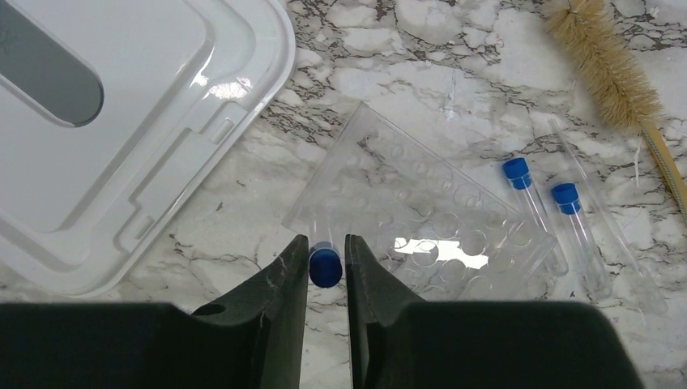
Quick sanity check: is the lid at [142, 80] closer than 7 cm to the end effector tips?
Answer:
nope
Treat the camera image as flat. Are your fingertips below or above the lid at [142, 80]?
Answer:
below
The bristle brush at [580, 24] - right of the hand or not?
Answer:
yep
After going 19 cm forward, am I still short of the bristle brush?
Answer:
nope
